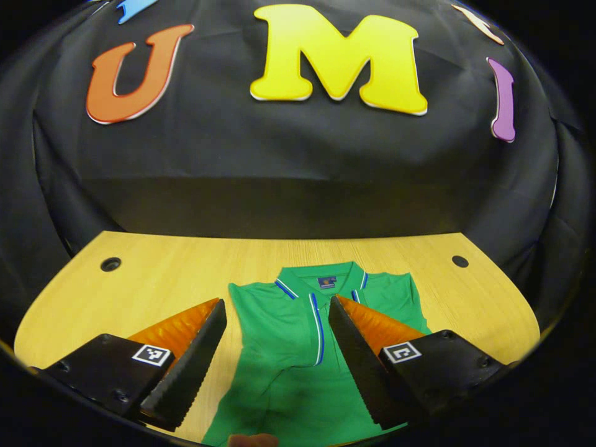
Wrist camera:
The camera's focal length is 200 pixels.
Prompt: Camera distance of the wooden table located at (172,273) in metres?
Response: Around 0.367 m

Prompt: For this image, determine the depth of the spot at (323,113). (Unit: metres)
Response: Around 0.286 m

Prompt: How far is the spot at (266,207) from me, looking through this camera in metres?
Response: Around 0.371 m

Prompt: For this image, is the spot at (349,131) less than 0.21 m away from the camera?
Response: No

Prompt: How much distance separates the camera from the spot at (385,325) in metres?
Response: Around 0.094 m

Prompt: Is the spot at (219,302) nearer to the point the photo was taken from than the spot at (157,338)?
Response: No

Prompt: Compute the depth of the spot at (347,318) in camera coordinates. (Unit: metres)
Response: Around 0.109 m

